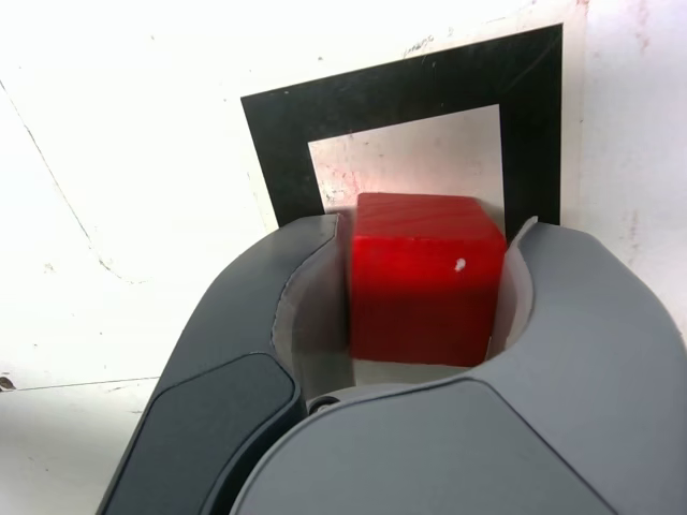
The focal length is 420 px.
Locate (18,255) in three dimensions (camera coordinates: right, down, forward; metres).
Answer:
(-0.133, -0.001, 0.172)

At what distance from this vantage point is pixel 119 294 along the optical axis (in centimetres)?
17.6

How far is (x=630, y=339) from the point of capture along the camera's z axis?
0.221 ft

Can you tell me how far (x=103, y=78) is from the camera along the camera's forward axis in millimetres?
136

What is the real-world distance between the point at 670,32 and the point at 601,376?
0.110 m

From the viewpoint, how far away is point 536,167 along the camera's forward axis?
13.5cm

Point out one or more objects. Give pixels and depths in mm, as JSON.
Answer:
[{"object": "red cube", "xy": [423, 278], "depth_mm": 109}]

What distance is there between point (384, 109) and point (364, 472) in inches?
4.28

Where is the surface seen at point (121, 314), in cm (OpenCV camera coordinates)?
(-9.5, 2.5, 18.1)

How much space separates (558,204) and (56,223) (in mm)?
186

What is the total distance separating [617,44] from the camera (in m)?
0.118

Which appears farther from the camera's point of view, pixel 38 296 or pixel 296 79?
pixel 38 296

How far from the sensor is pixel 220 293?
0.092 meters

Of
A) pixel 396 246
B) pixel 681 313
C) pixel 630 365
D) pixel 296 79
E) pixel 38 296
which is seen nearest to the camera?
pixel 630 365

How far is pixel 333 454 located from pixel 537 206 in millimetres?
117

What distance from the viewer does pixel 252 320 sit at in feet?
0.271

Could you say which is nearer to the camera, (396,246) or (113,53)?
(396,246)

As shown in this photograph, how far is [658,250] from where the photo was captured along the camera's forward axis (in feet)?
0.472
